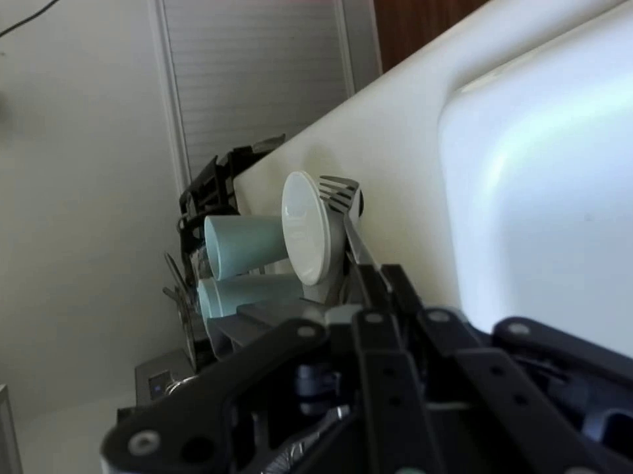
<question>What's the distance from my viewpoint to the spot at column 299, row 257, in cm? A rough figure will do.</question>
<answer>60 centimeters</answer>
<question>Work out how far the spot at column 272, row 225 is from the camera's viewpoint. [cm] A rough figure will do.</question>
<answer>65 centimeters</answer>
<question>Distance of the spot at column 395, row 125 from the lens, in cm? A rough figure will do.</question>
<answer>42 centimeters</answer>
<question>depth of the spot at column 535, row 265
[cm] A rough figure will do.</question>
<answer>34 centimeters</answer>
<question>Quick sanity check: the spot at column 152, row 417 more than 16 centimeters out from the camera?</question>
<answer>no</answer>
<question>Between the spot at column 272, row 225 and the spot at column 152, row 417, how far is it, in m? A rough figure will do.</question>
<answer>0.56 meters</answer>
